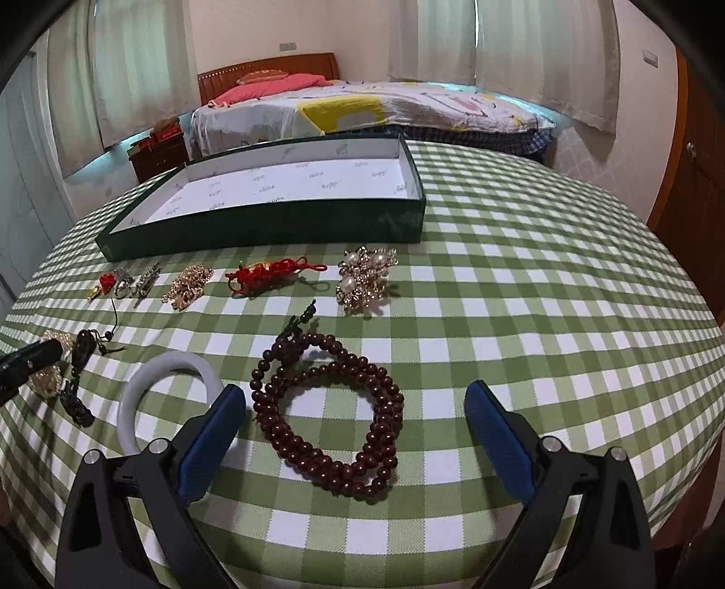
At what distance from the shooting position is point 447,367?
0.126 m

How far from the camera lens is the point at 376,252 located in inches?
6.27

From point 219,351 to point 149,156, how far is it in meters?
2.248

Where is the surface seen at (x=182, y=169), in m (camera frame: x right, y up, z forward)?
(-0.266, 0.220, 0.331)

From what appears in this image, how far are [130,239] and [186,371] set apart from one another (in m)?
0.171

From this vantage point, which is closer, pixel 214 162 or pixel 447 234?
pixel 447 234

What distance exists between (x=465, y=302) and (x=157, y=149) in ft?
7.576

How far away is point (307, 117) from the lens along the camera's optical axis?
1.566 ft

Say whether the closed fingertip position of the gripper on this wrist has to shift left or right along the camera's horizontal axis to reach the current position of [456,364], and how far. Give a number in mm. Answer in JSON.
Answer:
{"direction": "right", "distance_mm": 49}

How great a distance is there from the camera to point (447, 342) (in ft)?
0.446

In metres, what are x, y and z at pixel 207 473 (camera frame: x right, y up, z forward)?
(-0.047, -0.053, 0.070)

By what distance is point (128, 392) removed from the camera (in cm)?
11.2

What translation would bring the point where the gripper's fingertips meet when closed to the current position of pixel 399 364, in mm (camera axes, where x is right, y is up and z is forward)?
(21, 11, 0)

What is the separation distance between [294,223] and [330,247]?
0.031 metres

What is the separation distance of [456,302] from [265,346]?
10.9cm

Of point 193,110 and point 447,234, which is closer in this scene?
point 447,234

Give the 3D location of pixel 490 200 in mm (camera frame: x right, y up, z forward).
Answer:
(143, 115, 247)

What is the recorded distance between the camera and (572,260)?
17.9 centimetres

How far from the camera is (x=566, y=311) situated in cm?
14.3

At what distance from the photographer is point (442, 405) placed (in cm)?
11.3

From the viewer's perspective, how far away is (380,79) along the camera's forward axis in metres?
1.749

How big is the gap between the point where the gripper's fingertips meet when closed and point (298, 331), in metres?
0.038

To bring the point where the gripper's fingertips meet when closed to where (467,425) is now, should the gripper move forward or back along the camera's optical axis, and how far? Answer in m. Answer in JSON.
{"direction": "back", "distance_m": 0.024}

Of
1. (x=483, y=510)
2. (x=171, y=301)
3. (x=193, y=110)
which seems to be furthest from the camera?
(x=193, y=110)

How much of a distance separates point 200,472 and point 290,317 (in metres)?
0.099

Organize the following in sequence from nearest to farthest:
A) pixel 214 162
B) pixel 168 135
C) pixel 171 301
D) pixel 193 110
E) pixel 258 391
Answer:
pixel 258 391
pixel 171 301
pixel 214 162
pixel 168 135
pixel 193 110

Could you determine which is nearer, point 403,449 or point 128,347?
point 403,449
